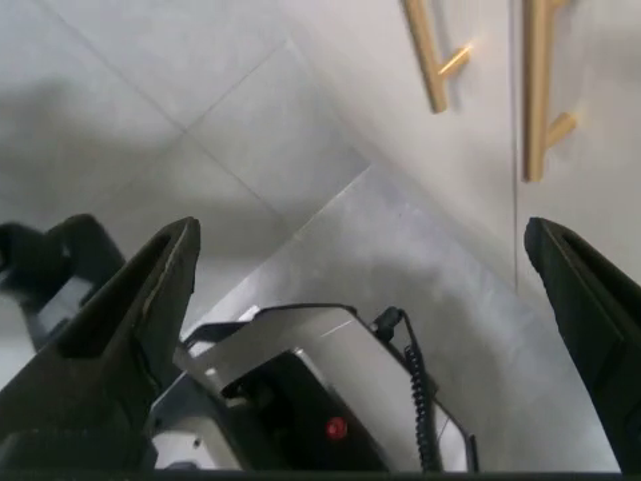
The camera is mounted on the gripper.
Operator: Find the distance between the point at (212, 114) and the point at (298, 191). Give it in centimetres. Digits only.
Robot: 26.1
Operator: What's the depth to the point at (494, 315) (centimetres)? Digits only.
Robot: 77.6
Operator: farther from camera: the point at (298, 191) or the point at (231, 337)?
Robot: point at (298, 191)
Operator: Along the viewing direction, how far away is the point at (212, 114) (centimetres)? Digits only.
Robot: 65.7
